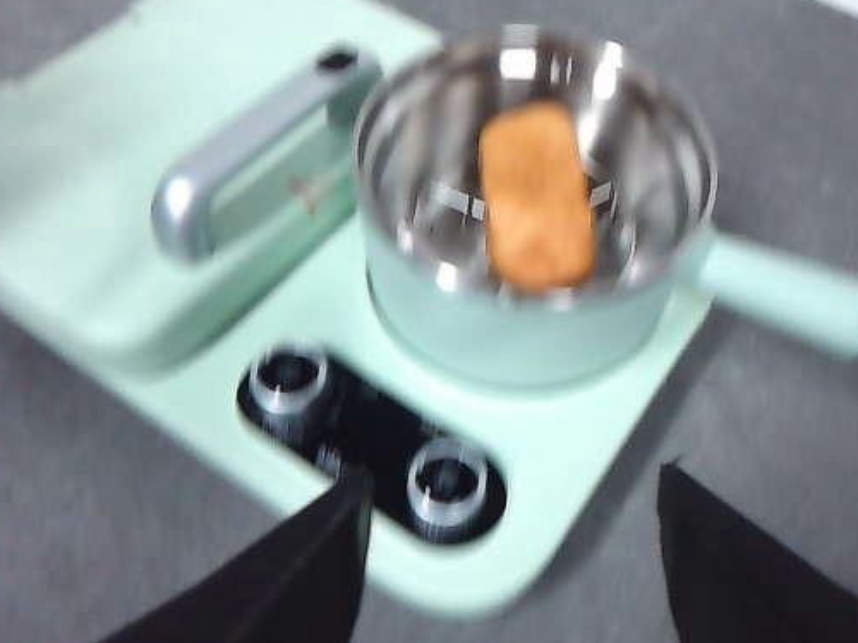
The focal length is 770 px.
[request] tcp to the small steamer seen at x=527, y=300 along the approach axis, how far
Report lengths in mm. No need to be exact. Just the number.
[reply] 168
[request] How far should the end effector advance along its axis to be level with the orange-brown potato seen at x=537, y=194? Report lengths in mm. No need to be exact. Just the number.
[reply] 216
[request] sideways move needed to align with the small steamer seen at x=527, y=300? Report lengths in mm. No need to be exact.
[reply] right: 5
